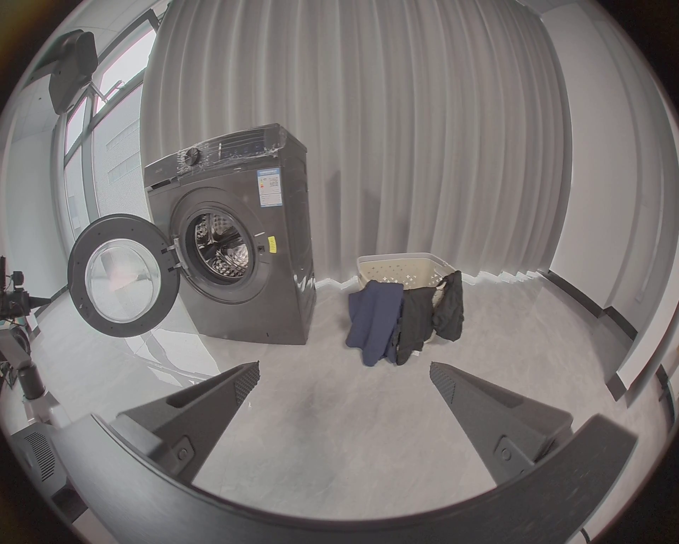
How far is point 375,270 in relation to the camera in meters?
0.826

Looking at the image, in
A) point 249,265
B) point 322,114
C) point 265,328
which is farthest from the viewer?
point 322,114

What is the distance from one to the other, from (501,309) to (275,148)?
1.421 m

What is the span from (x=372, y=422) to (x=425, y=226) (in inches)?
43.03

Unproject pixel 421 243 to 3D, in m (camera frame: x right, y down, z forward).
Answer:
(0.539, -0.191, 1.154)

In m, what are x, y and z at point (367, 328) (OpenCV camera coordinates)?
(0.098, 0.200, 0.632)

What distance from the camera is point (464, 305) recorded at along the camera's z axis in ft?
3.290

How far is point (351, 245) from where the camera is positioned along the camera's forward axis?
118.6cm

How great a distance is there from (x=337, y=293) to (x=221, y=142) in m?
0.983

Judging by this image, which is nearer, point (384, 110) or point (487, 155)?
point (384, 110)

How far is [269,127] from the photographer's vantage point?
41.3cm

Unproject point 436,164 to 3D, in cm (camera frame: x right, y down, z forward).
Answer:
(57.2, -63.6, 92.2)

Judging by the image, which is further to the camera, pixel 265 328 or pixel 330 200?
pixel 330 200

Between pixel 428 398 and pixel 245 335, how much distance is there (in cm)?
80.4

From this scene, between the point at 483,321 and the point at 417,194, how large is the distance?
32.35 inches

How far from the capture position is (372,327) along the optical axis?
610mm

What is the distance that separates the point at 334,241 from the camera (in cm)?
115.2

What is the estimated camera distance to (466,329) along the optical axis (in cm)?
82.4

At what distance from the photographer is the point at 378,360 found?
66.0 centimetres

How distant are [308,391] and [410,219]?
1.024 metres

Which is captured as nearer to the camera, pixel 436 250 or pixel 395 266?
pixel 395 266

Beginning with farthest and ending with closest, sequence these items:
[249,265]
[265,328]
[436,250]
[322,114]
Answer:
[436,250]
[322,114]
[265,328]
[249,265]

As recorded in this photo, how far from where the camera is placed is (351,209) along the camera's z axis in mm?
1076
